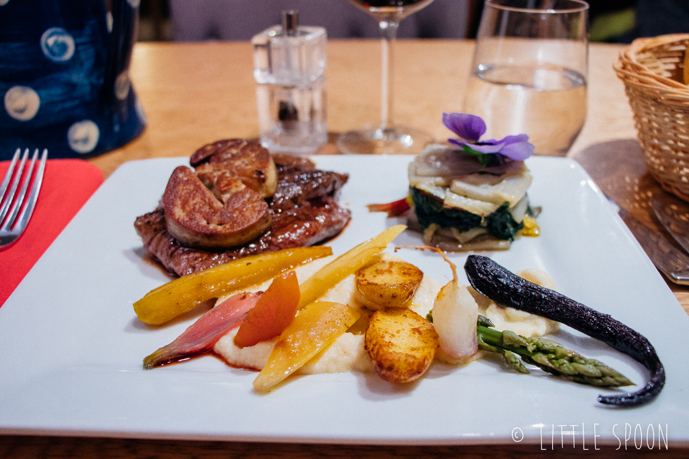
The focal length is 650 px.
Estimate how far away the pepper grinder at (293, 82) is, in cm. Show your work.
Edges: (290, 9), (290, 154)
Physical span ≈ 11.3 cm
Apparent span = 154 − 9 = 145 px
Distance = focal length × physical span / apparent span = 650 × 11.3 / 145 = 50.7 cm
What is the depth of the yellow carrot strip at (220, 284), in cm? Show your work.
Edges: (140, 320), (323, 246)
Physical span ≈ 10.3 cm
Apparent span = √((323 − 140)² + (320 − 246)²) = 197 px
Distance = focal length × physical span / apparent span = 650 × 10.3 / 197 = 34.0 cm
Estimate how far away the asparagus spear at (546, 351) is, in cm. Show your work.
Edges: (476, 327), (633, 384)
Physical span ≈ 7.5 cm
Apparent span = √((633 − 476)² + (384 − 327)²) = 167 px
Distance = focal length × physical span / apparent span = 650 × 7.5 / 167 = 29.2 cm
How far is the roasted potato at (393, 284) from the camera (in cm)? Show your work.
Edges: (355, 279), (422, 279)
Physical span ≈ 3.4 cm
Apparent span = 422 − 355 = 67 px
Distance = focal length × physical span / apparent span = 650 × 3.4 / 67 = 33.0 cm
